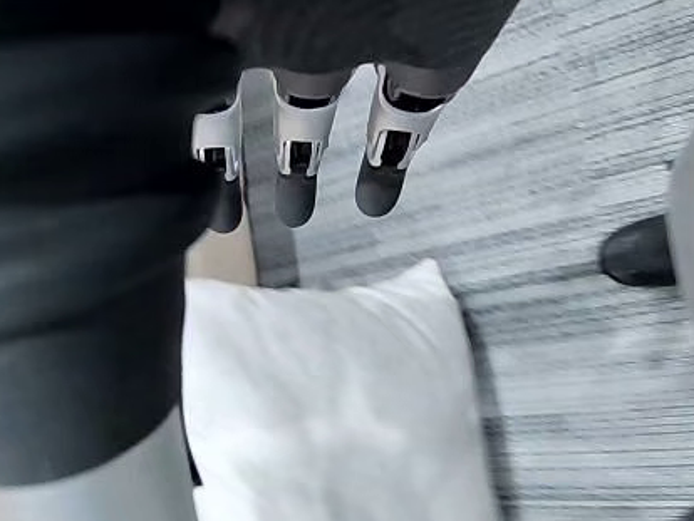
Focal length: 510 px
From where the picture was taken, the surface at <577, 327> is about 56.9 cm away.
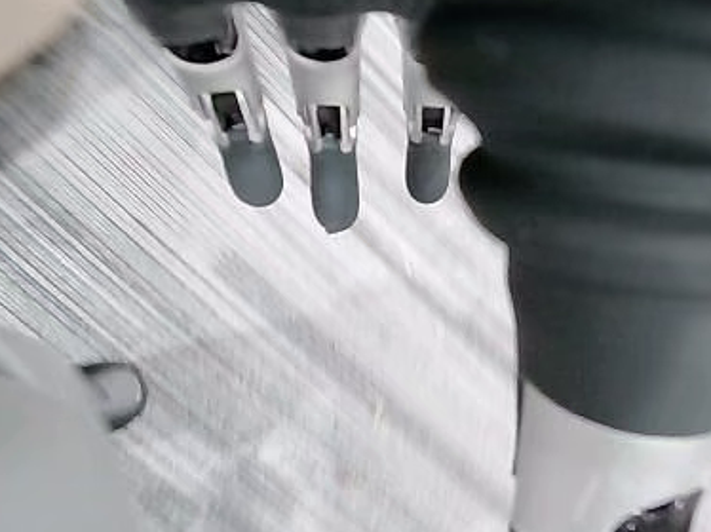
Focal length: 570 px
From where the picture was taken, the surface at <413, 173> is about 17.6 cm away.
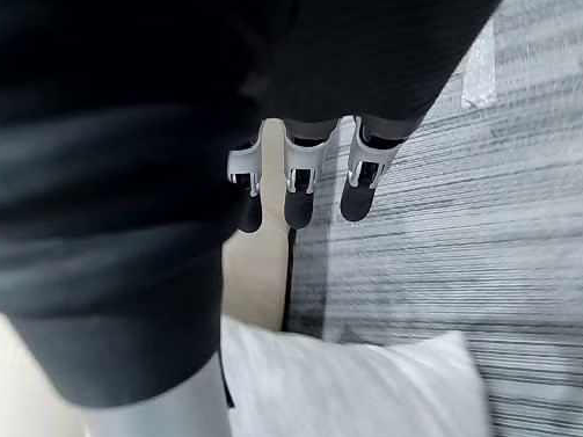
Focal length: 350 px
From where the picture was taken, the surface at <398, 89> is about 8.5 cm away.
